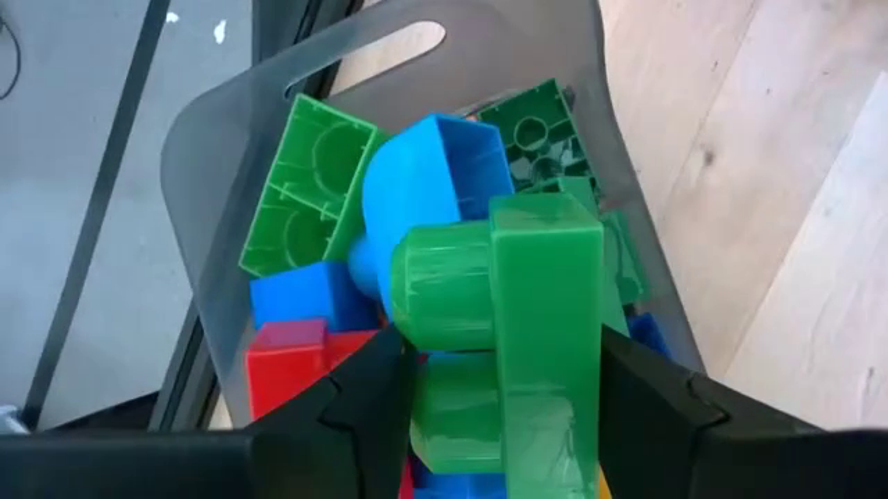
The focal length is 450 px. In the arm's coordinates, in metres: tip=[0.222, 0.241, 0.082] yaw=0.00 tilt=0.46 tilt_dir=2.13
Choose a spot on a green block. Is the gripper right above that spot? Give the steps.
Green block: pixel (501, 319)
Spot straight below the gripper: (489, 332)
Error right in the image ≈ 0.007 m
Error up in the image ≈ 0.006 m
Image right, in the arm's axes = (cos(yaw), sin(yaw)) = (cos(0.00), sin(0.00)) = (1.000, 0.000)
Image up, in the arm's axes = (-sin(yaw), cos(yaw)) = (0.000, 1.000)
Move = error right × image right + error up × image up = 0.007 × (1.000, 0.000) + 0.006 × (0.000, 1.000) = (0.007, 0.006) m
Target = tip + move = (0.222, 0.241) + (0.007, 0.006) = (0.229, 0.247) m
Distance to move = √(0.007² + 0.006²) = 0.009 m
Lined up (within 0.02 m)? 0.009 < 0.02, so yes
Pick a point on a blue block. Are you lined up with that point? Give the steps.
Blue block: pixel (444, 165)
Spot straight below the gripper: (489, 332)
Error right in the image ≈ -0.012 m
Error up in the image ≈ 0.043 m
Image right, in the arm's axes = (cos(yaw), sin(yaw)) = (cos(0.00), sin(0.00)) = (1.000, 0.000)
Image up, in the arm's axes = (-sin(yaw), cos(yaw)) = (0.000, 1.000)
Move = error right × image right + error up × image up = -0.012 × (1.000, 0.000) + 0.043 × (0.000, 1.000) = (-0.012, 0.043) m
Target = tip + move = (0.222, 0.241) + (-0.012, 0.043) = (0.210, 0.284) m
Distance to move = √((-0.012)² + 0.043²) = 0.045 m
Lined up (within 0.02 m)? 0.045 ≥ 0.02, so no
